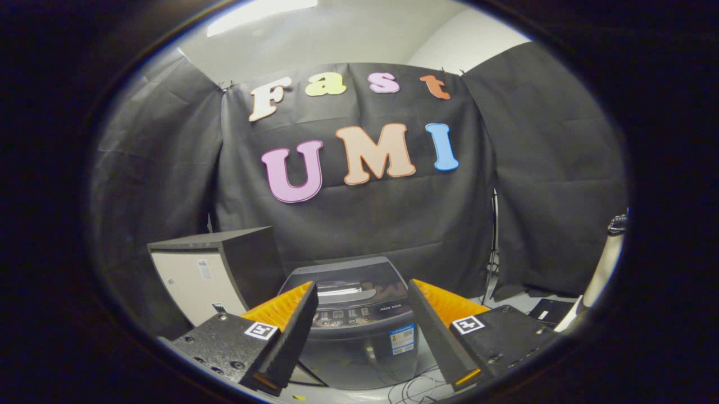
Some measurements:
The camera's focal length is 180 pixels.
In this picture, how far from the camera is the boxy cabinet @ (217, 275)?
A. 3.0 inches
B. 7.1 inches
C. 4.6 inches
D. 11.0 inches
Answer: D.
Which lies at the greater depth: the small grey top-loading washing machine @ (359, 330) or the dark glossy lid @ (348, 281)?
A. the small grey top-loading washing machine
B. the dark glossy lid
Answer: B.
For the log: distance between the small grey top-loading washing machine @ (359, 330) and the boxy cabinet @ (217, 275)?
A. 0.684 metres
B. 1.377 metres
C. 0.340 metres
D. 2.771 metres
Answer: C.
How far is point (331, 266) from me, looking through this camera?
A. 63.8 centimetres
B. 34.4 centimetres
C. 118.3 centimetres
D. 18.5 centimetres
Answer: A.
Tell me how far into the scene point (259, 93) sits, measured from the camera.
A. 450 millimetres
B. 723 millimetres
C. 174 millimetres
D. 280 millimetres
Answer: B.
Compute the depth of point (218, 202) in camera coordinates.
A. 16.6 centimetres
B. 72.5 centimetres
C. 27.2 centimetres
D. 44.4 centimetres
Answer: B.
